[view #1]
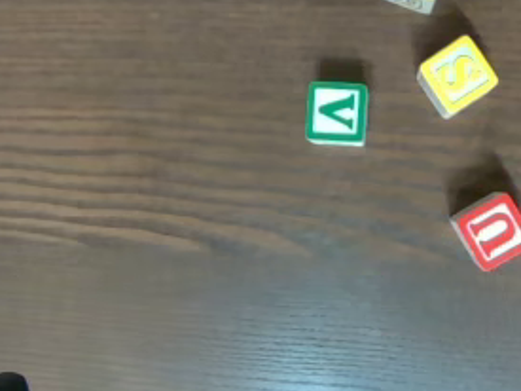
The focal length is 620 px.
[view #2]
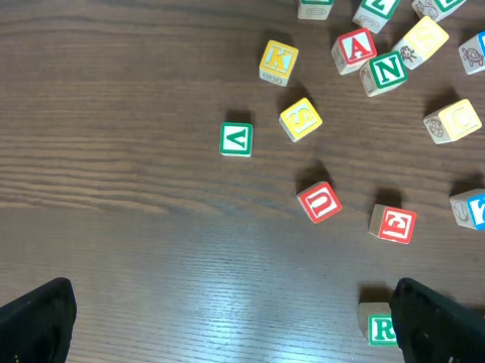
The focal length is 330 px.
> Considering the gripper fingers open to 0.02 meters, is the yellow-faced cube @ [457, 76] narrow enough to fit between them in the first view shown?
Nope.
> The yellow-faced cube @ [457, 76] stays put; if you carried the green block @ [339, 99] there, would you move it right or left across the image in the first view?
Right.
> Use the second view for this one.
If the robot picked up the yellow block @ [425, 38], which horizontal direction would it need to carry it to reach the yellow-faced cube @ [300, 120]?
Left.
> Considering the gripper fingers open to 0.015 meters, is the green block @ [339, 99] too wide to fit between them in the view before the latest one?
Yep.
